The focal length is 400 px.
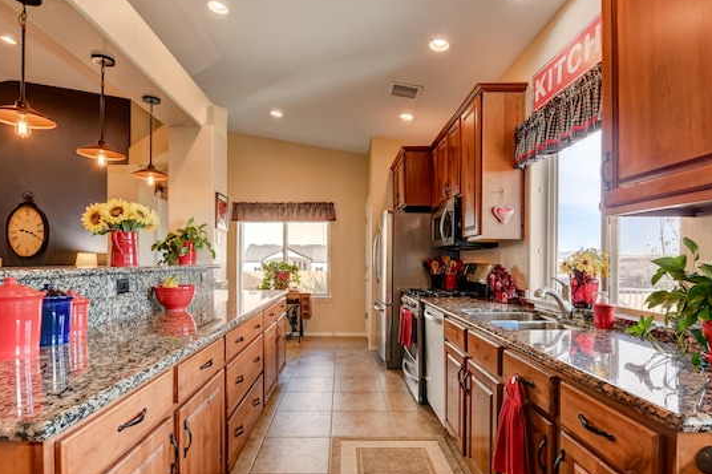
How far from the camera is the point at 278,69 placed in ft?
12.5

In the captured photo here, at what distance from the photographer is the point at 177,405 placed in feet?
4.64

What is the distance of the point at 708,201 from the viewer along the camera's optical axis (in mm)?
1153

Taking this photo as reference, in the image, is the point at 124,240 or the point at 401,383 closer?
the point at 124,240

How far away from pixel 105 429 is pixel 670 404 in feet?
4.38

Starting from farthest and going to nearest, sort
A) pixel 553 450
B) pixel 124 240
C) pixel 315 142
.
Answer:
1. pixel 315 142
2. pixel 124 240
3. pixel 553 450

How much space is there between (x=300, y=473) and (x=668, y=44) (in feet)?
8.26

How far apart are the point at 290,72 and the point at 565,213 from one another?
270 centimetres

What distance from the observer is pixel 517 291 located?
2.98 metres

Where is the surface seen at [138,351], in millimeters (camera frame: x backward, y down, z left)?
(-1372, 403, 766)

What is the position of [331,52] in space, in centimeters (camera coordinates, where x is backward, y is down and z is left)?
(-336, -151, 21)

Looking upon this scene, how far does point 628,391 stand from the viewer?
101 centimetres

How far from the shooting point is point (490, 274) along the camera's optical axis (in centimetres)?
333

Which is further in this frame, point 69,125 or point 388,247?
point 69,125

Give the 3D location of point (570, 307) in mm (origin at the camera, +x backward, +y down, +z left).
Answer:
(-2122, 371, -1118)

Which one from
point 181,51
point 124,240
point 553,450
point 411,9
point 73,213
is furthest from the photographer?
point 73,213

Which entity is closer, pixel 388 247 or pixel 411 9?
pixel 411 9

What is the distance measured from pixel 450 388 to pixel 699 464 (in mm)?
1745

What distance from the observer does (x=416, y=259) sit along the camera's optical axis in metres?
4.38

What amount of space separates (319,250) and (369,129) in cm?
220

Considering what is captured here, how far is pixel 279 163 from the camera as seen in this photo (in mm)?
6450

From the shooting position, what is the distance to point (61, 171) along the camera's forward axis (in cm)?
523

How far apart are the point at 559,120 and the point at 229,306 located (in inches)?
92.7
